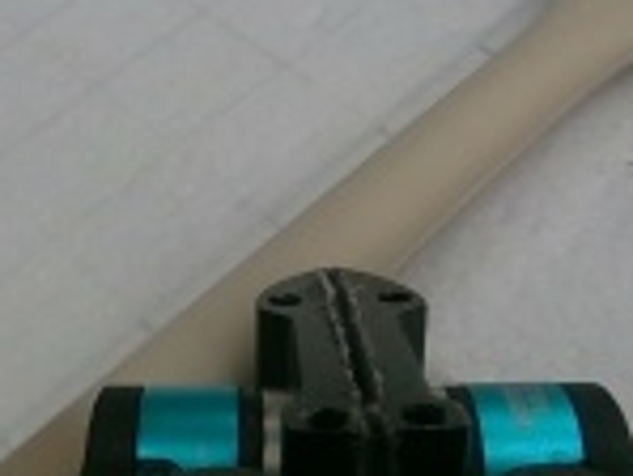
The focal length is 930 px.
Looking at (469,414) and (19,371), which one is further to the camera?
(19,371)

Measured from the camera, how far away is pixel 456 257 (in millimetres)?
126

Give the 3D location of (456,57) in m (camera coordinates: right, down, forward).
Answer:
(0.022, -0.028, 0.152)

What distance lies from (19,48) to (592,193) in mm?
95

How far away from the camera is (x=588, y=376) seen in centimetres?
11.8

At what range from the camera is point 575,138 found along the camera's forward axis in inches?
5.58

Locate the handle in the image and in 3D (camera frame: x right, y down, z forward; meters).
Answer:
(155, 350), at (-0.018, 0.013, 0.103)

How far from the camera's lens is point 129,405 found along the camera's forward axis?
8.2 cm

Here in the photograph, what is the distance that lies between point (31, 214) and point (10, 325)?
19mm

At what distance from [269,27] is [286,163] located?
1.17 inches

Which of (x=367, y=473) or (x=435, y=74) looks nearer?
(x=367, y=473)

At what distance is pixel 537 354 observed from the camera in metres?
0.120

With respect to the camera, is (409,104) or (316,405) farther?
(409,104)

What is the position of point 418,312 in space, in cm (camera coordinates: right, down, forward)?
(1.0, 0.7, 9.0)

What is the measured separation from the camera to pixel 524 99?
140 millimetres

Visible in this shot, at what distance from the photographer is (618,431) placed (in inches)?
3.13

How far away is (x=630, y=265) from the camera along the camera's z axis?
0.128 m

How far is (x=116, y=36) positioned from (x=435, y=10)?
0.174 ft
